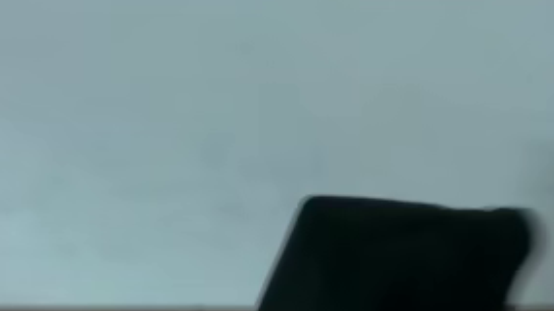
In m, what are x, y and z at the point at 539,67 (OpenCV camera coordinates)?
(0.109, -0.037, 0.252)

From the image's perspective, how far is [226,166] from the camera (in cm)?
37.2

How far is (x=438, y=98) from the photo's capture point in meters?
0.282

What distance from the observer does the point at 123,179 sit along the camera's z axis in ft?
1.376

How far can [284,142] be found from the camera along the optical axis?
1.113 ft

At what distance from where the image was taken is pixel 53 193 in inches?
18.18

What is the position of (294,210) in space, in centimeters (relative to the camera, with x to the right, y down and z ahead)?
(1.2, 3.4, 38.0)

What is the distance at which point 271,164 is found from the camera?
1.171ft

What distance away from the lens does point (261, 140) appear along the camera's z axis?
1.130 feet

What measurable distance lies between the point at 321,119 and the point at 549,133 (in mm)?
110

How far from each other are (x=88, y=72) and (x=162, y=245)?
0.514 ft

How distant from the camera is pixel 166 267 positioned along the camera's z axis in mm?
487

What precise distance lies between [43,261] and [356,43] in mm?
382

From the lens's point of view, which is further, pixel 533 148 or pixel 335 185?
pixel 335 185

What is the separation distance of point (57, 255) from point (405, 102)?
0.354m

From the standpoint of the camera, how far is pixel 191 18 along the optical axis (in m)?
0.301

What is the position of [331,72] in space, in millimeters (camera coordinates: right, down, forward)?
(26, -38, 294)

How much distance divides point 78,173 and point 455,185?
248 mm

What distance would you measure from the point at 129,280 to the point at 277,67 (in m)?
0.288
